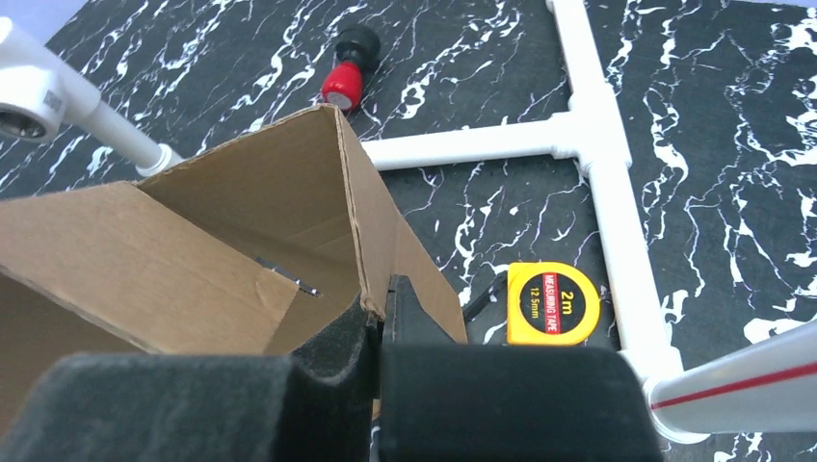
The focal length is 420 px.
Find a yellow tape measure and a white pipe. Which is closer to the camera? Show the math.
Yellow tape measure: pixel (554, 308), depth ≈ 26.1 cm
White pipe: pixel (747, 394), depth ≈ 12.3 cm
Compare the depths: 12.3 < 26.1
Closer to the camera: white pipe
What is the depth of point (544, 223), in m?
0.31
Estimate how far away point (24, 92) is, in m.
0.25
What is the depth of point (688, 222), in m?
0.29
